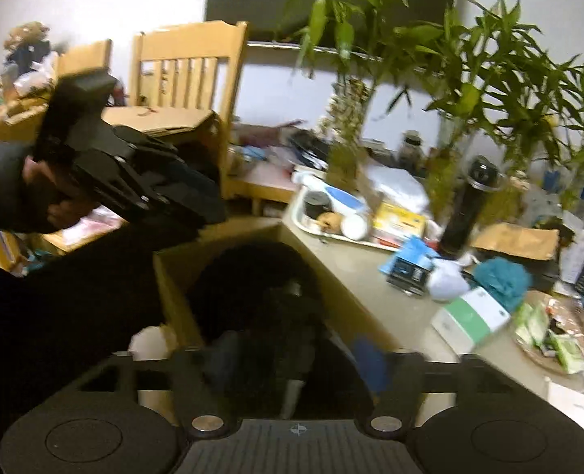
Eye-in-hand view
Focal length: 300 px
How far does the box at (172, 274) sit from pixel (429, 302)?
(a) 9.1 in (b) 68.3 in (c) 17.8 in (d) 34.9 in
(c) 17.8 in
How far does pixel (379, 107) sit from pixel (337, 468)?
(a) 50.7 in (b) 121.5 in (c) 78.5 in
(a) 50.7 in
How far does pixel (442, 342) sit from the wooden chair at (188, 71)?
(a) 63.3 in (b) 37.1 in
(b) 37.1 in
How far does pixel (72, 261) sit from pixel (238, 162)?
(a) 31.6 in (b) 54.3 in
(a) 31.6 in
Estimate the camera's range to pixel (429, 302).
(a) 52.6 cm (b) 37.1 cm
(a) 52.6 cm
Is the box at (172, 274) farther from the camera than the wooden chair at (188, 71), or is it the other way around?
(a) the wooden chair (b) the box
(a) the wooden chair
